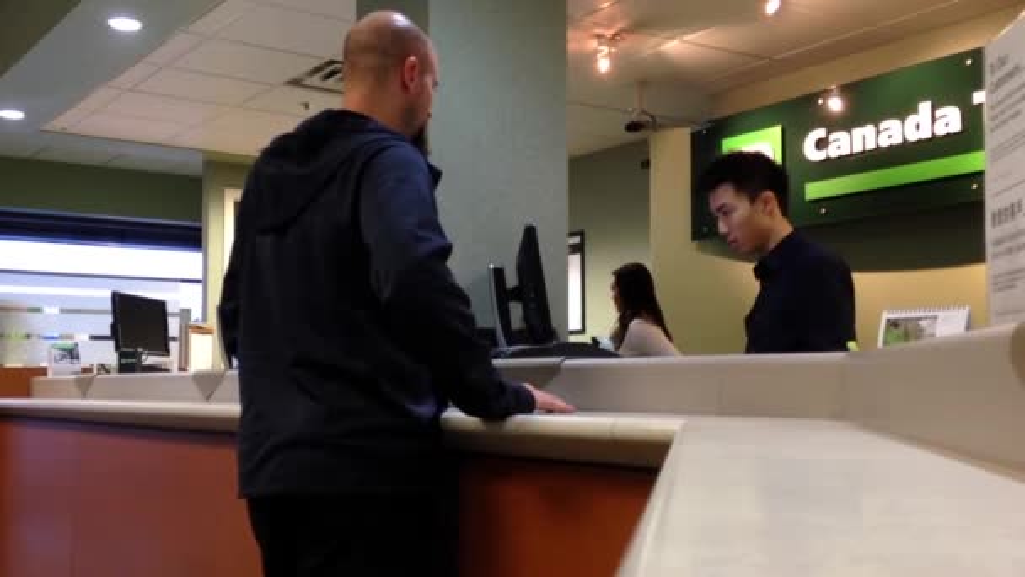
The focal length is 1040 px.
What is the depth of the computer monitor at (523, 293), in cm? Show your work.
Edges: (524, 226), (547, 345)
Actual size ≈ 30.1 cm
Size in pixels = √((547 − 524)² + (345 − 226)²) = 121 px
Depth = focal length × actual size ÷ size in pixels = 1040 × 30.1 ÷ 121 = 258.7 cm
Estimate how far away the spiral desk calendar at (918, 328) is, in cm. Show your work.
Edges: (878, 329), (970, 323)
Actual size ≈ 36.5 cm
Size in pixels = √((970 − 878)² + (329 − 323)²) = 92 px
Depth = focal length × actual size ÷ size in pixels = 1040 × 36.5 ÷ 92 = 412.6 cm
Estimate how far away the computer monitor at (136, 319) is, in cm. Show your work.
Edges: (140, 295), (140, 351)
Actual size ≈ 27.0 cm
Size in pixels = 351 − 295 = 56 px
Depth = focal length × actual size ÷ size in pixels = 1040 × 27.0 ÷ 56 = 501.4 cm
